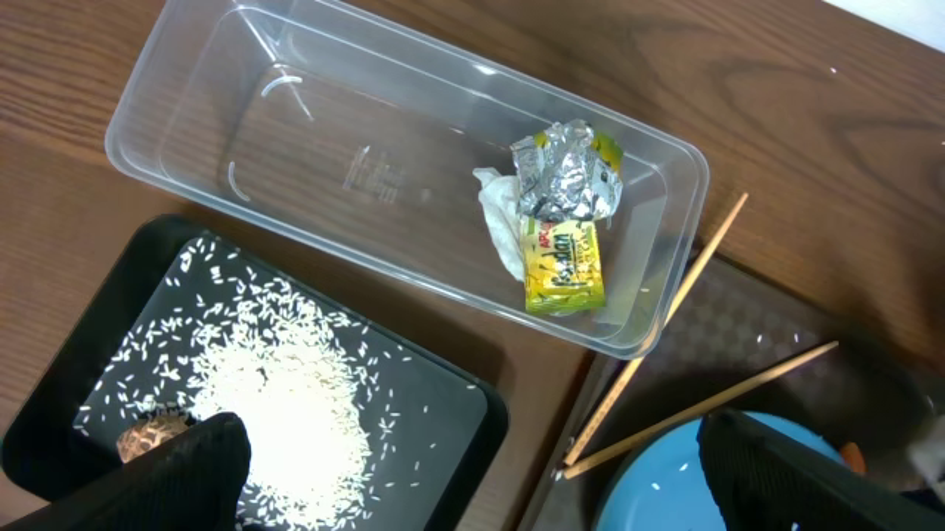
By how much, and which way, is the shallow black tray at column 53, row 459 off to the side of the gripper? Measured left/right from the fingertips, the shallow black tray at column 53, row 459 sits 277 mm left.
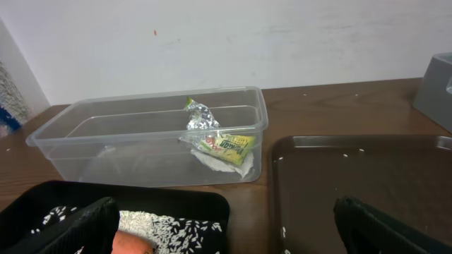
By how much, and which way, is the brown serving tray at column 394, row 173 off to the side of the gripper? Measured left/right from the fingertips, the brown serving tray at column 394, row 173 sits 230 mm right.
